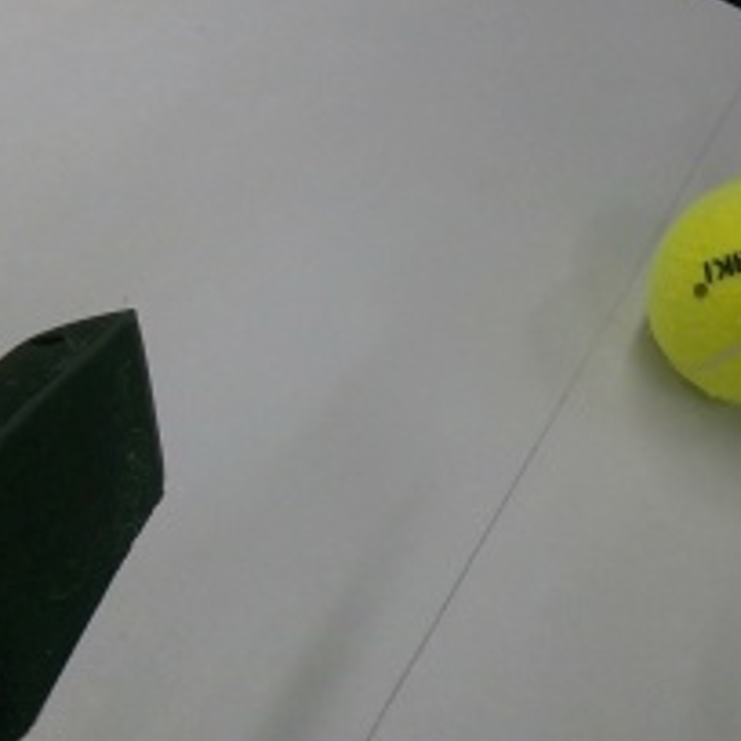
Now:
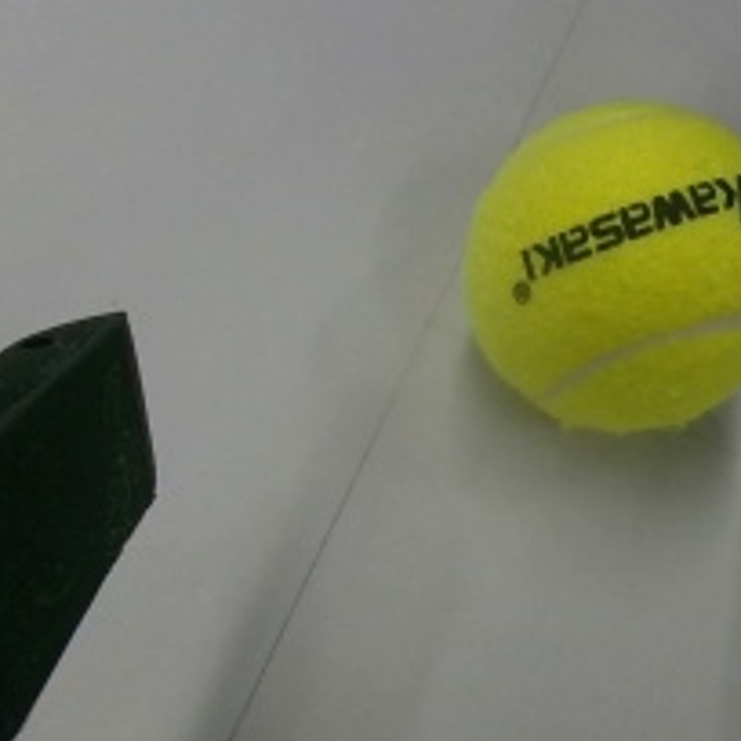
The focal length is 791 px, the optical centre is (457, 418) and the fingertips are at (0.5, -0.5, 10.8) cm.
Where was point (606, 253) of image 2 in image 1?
out of view
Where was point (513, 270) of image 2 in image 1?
[696, 275]
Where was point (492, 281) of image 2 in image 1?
[677, 282]
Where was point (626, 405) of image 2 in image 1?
out of view
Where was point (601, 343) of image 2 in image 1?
out of view
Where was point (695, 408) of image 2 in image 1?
out of view
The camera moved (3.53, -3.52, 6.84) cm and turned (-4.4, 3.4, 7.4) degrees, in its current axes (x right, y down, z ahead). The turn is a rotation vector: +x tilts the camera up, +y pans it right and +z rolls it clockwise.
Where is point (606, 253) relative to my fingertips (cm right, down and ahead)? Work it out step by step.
Match in image 1: out of view, so can't triangulate
Depth by eye: about 13.6 cm
Right of the camera = (x - centre x) * depth / focal length = (606 - 457) * 13.6 / 791 = 2.6 cm
Down from the camera = (y - centre y) * depth / focal length = (253 - 418) * 13.6 / 791 = -2.8 cm
From the fingertips = (right, down, depth) - fingertips = (2.6, -2.8, 13.6) - (0.5, -0.5, 10.8) = (2.1, -2.3, 2.8) cm
Between the fingers? no
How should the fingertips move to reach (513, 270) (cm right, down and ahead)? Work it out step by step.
Match in image 1: (696, 275)
Lens distortion: small
Without the rotation = (696, 275) rotated by (4.4, -3.4, -7.4) degrees = (625, 187)
Disparity in x = 625 - 513 = 112 px
Pixels from centre = 625 - 457 = 168 px
Depth = (focal length * move right - pixels from centre * move ahead) / disparity = (791 * 3.53 - 168 * 6.84) / 112 = (2792.23 - 1149.12) / 112 = 1643.11 / 112 = 14.7 cm
Right of the camera = (x - centre x) * depth / focal length = (513 - 457) * 14.7 / 791 = 1.0 cm
Down from the camera = (y - centre y) * depth / focal length = (270 - 418) * 14.7 / 791 = -2.8 cm
From the fingertips = (right, down, depth) - fingertips = (1.0, -2.8, 14.7) - (0.5, -0.5, 10.8) = (0.5, -2.3, 3.9) cm
Between the fingers? no
